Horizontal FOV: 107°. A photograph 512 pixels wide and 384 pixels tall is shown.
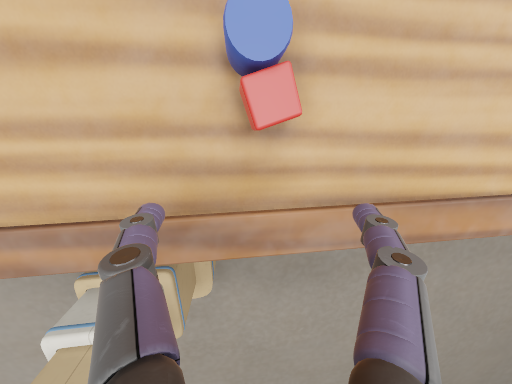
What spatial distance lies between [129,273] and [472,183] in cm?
43.8

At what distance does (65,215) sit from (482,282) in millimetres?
2571

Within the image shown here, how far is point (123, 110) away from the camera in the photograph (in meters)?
0.21

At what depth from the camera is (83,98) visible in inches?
8.16

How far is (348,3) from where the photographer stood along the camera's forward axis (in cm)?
20.6

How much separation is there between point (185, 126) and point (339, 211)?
0.23m

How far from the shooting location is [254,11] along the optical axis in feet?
0.51

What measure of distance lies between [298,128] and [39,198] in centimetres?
33.0

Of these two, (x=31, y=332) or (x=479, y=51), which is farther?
(x=31, y=332)

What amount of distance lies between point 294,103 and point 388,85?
144 mm

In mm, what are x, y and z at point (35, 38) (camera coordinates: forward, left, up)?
(188, 217, 151)

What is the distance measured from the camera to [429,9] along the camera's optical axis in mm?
215

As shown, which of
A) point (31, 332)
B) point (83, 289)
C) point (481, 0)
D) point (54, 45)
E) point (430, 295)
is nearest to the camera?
point (54, 45)

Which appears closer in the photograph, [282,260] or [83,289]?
[83,289]

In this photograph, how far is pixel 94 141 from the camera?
0.725ft

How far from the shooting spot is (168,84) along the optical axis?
0.21 m

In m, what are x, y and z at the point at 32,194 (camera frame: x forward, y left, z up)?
(0.231, 0.271, -0.003)

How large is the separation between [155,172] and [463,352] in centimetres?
307.1

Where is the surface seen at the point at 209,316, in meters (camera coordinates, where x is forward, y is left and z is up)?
(1.375, 0.335, -0.896)

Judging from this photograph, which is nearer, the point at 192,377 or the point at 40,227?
the point at 40,227

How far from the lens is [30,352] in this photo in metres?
1.31

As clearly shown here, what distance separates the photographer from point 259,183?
0.842ft

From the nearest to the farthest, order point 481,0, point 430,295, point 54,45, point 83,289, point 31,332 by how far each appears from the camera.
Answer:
point 54,45, point 481,0, point 83,289, point 31,332, point 430,295
